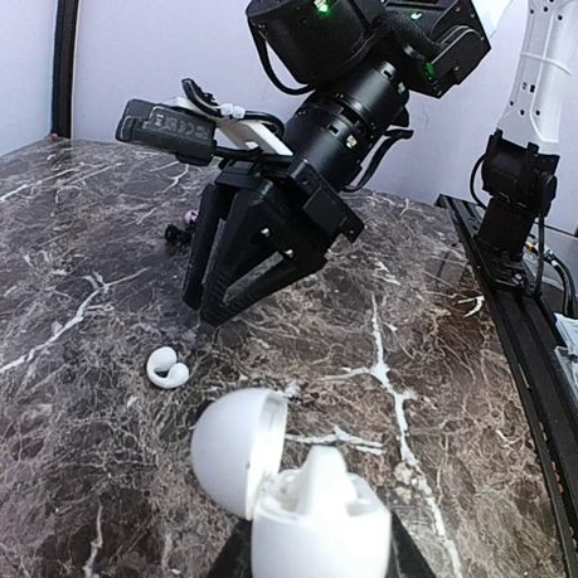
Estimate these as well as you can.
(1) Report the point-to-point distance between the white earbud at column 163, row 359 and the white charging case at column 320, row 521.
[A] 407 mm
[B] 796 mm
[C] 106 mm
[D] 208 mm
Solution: [D]
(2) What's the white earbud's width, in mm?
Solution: 20 mm
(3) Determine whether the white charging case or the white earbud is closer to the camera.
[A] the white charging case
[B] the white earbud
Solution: [A]
